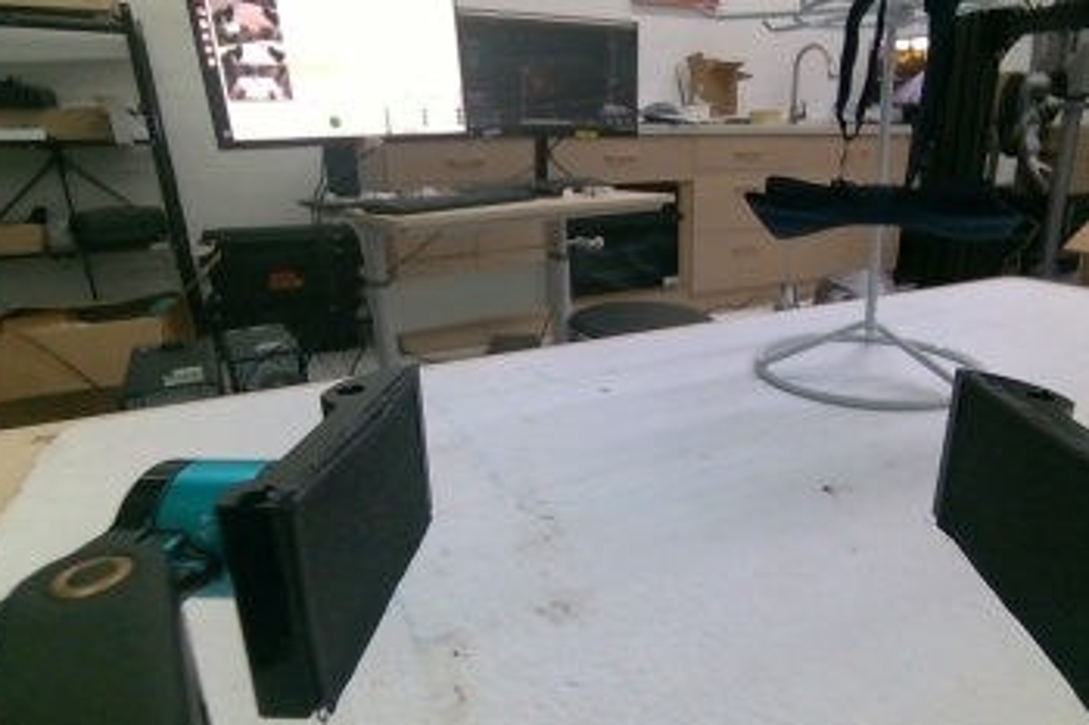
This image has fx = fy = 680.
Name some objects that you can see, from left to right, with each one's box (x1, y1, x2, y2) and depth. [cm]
computer monitor: [187, 0, 467, 156]; 146.0 cm
white desk: [352, 190, 672, 367]; 186.6 cm
black keyboard: [358, 190, 535, 215]; 159.6 cm
wooden cabinet: [364, 131, 877, 311]; 316.7 cm
black keyboard: [454, 177, 610, 196]; 188.7 cm
computer monitor: [457, 9, 638, 137]; 186.7 cm
black stool: [566, 302, 713, 339]; 145.2 cm
cardboard box: [688, 53, 750, 118]; 319.3 cm

